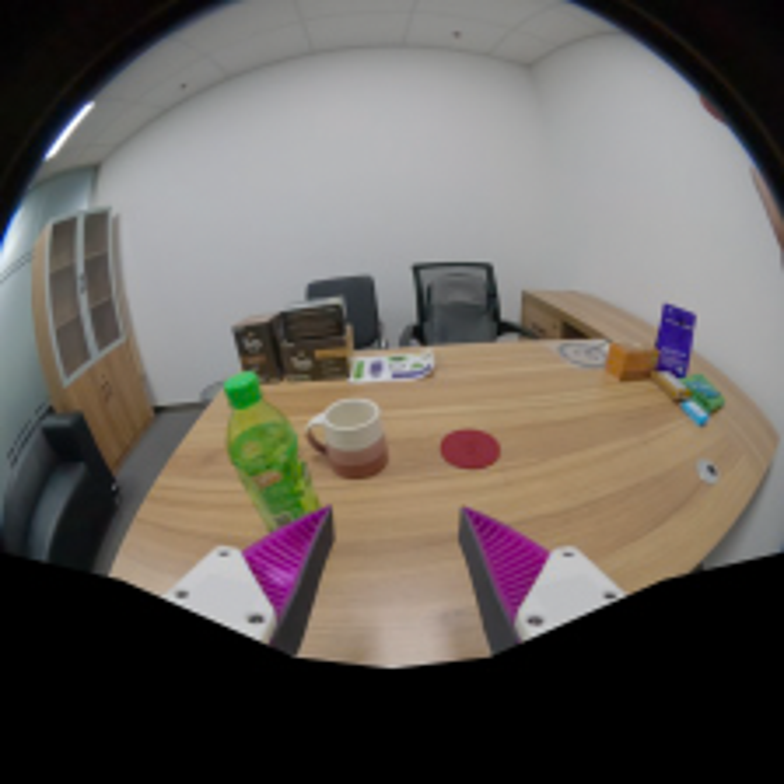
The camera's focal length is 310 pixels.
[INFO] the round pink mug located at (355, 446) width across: 3.3 inches
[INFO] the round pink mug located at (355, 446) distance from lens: 14.7 inches
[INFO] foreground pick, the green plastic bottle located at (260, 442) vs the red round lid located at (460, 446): The green plastic bottle
